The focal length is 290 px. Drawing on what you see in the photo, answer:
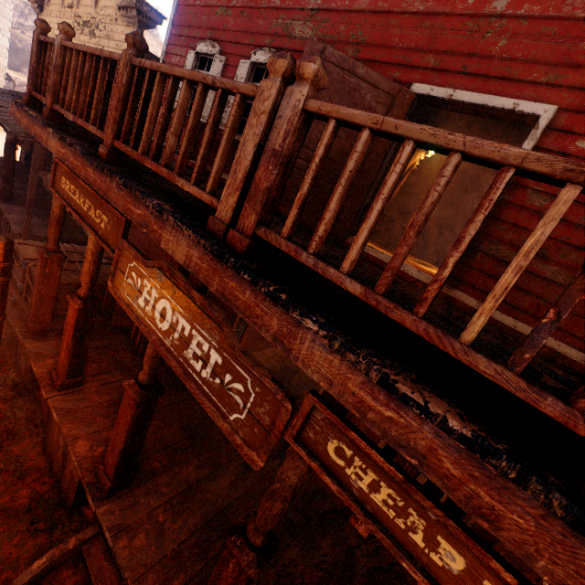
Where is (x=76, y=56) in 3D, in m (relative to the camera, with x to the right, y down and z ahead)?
(-2.49, -2.73, 3.38)

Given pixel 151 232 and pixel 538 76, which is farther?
pixel 538 76

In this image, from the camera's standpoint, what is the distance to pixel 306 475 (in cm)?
214

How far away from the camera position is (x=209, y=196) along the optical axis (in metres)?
2.01

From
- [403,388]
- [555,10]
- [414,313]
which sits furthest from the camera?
[555,10]

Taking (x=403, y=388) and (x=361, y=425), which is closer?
(x=403, y=388)

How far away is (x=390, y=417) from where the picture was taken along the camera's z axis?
117cm

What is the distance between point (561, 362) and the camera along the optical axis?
10.8 feet

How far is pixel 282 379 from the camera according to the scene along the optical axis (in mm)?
7578

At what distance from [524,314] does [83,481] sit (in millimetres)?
5934

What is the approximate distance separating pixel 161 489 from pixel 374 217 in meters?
4.69

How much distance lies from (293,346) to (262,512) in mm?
1718

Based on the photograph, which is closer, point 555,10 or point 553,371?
point 553,371

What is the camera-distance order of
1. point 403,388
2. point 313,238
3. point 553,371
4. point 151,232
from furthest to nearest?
point 553,371 > point 151,232 > point 313,238 > point 403,388

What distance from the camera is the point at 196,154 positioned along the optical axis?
7.03 metres

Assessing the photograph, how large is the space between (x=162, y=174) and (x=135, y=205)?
1.06 ft

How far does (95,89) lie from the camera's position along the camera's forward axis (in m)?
3.16

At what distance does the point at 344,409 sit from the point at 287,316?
87 centimetres

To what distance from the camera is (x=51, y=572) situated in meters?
3.21

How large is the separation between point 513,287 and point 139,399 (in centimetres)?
459

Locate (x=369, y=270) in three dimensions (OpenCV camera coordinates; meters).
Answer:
(0.95, -0.28, 3.60)

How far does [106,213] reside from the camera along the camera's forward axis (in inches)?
107

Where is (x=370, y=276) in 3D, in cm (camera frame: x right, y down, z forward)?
(85, -17, 316)
